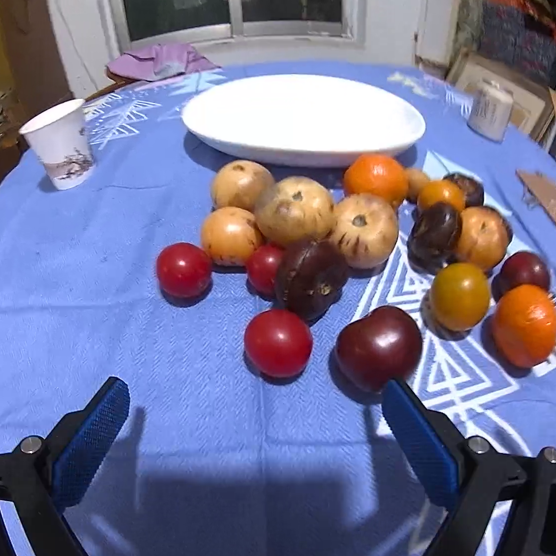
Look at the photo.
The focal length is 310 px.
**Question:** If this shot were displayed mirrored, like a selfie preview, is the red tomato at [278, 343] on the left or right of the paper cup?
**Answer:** left

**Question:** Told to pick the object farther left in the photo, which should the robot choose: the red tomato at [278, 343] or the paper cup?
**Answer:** the paper cup

